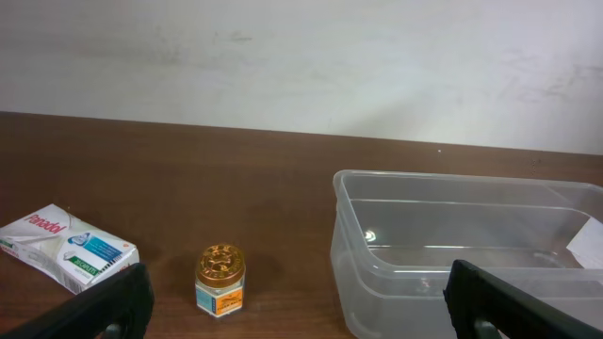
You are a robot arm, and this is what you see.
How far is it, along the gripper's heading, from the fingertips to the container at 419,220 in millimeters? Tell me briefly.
Still 217 mm.
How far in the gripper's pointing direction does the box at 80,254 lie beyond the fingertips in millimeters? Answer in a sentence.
That'd be 129 mm.
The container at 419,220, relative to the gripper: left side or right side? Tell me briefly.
Right, as far as I can tell.
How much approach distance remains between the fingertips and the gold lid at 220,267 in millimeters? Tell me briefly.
Approximately 114 mm.
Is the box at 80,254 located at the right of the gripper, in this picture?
no
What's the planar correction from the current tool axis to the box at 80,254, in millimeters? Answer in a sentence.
Aligning the claw with the box at 80,254 in gripper coordinates takes 189 mm to the left and 106 mm down.
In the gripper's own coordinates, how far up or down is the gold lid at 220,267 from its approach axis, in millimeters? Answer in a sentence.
The up/down move of the end effector in its own frame that lines it up with the gold lid at 220,267 is 106 mm down.
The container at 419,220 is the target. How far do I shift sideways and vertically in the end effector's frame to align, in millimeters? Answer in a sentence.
Move 134 mm to the right and 133 mm down.
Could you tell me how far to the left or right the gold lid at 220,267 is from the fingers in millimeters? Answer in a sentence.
That's 65 mm to the left.
